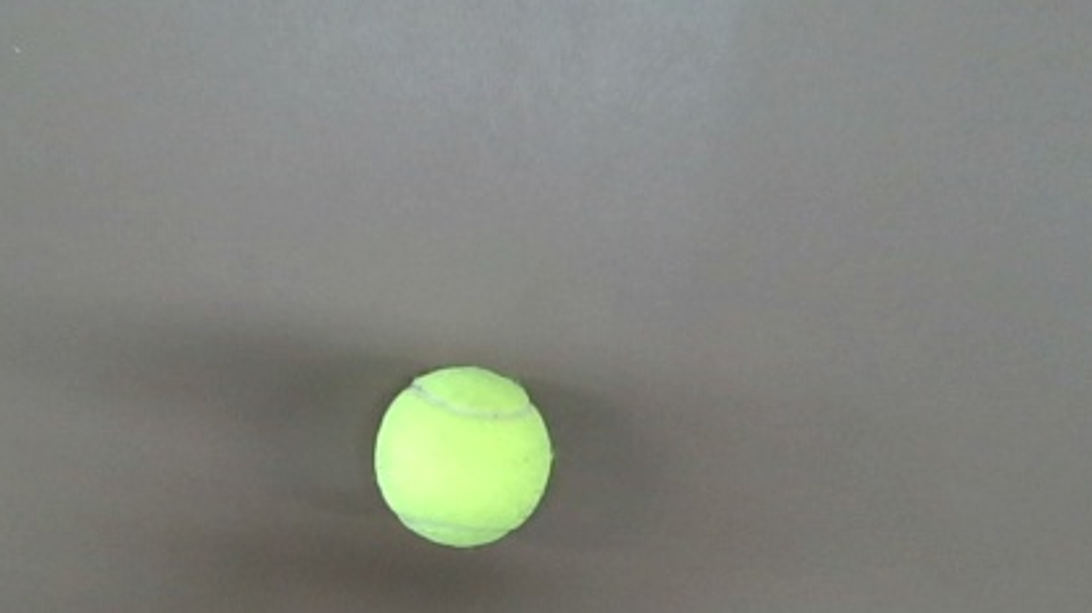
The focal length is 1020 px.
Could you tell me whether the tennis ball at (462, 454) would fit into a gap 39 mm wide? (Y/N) N.
